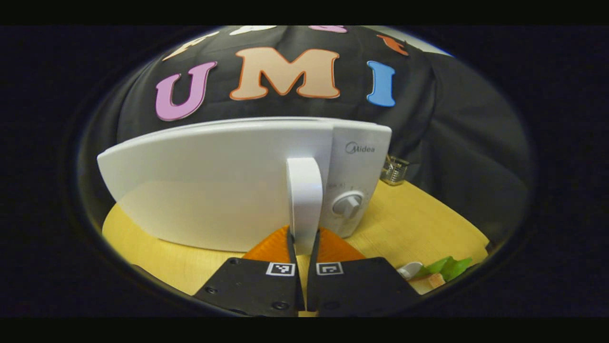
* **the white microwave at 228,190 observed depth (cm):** 12
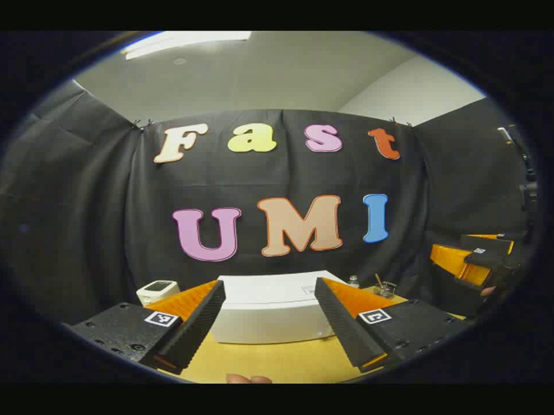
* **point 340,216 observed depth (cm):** 68
